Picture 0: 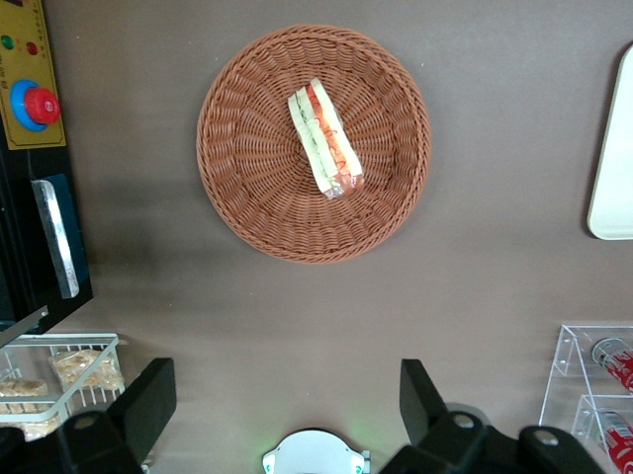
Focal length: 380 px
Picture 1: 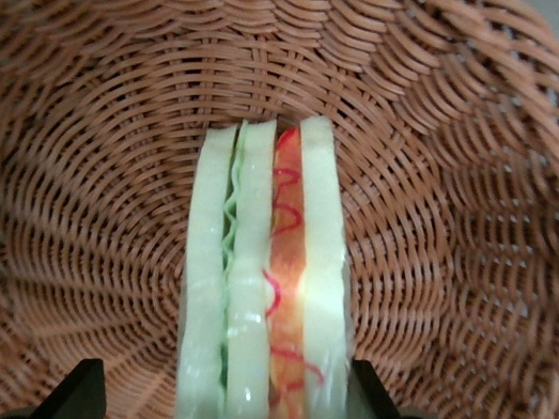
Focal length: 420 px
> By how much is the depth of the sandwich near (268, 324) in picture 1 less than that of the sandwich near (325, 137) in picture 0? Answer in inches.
12.6 inches
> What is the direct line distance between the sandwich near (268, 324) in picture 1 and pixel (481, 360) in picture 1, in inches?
4.6 inches
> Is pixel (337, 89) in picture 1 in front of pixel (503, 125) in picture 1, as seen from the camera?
no
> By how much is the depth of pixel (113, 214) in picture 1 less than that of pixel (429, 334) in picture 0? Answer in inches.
17.2 inches
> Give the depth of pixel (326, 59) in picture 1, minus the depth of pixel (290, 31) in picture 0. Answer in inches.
-11.0 inches
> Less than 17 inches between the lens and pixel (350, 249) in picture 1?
yes
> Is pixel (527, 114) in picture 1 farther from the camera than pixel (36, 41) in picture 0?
no
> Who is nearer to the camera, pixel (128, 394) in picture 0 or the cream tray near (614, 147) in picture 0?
pixel (128, 394) in picture 0
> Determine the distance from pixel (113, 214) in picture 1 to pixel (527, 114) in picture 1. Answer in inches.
6.5 inches
